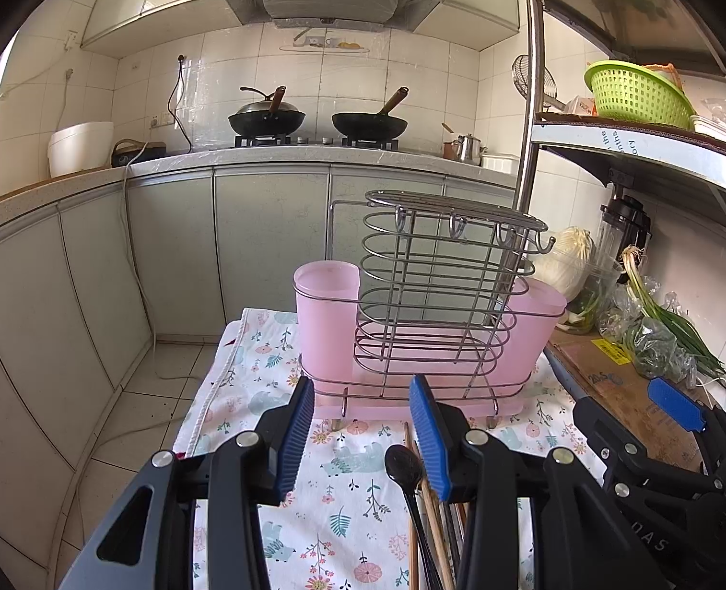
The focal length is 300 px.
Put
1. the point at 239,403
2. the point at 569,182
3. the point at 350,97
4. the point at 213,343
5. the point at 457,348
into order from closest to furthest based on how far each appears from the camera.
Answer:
the point at 239,403 < the point at 457,348 < the point at 569,182 < the point at 213,343 < the point at 350,97

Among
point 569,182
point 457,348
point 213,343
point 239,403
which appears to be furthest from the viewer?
point 213,343

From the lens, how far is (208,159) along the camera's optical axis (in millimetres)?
793

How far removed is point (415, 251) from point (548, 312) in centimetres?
82.1

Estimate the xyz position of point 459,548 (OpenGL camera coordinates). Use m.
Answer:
(0.080, -0.208, -0.166)

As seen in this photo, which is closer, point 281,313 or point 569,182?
point 281,313

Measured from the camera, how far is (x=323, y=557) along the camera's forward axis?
16.7 centimetres

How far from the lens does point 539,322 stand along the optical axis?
25.1 centimetres

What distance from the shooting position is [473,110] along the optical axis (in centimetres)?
130.8

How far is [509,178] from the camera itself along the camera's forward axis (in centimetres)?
96.4

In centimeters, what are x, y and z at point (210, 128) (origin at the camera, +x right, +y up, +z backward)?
(-76.9, 85.4, -118.5)

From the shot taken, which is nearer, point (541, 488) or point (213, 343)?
point (541, 488)

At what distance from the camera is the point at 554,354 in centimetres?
42.1

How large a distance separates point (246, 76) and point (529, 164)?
1.38 meters

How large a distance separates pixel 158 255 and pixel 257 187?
1.525ft

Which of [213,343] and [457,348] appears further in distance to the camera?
[213,343]

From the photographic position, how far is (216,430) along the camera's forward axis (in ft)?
0.87

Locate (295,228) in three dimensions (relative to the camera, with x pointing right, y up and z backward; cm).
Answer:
(-22.4, 22.4, -95.3)

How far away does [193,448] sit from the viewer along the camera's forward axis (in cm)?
23.4

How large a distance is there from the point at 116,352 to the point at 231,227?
62.8 cm

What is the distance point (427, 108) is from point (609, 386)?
1479 millimetres

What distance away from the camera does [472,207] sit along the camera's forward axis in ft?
0.73

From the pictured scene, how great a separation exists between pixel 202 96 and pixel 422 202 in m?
1.56
